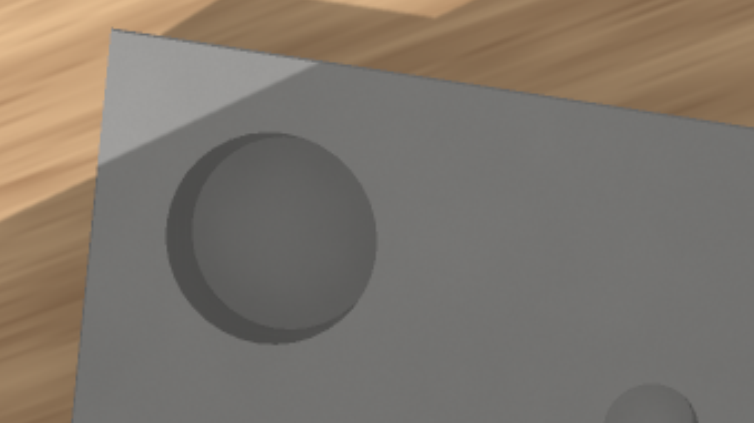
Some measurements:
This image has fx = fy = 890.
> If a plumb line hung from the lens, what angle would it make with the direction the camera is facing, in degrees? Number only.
5
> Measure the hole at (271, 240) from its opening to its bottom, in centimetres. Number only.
1.6
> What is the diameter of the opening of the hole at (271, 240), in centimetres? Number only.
3.7
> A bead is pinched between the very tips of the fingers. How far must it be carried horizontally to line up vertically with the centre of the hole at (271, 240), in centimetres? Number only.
4.4
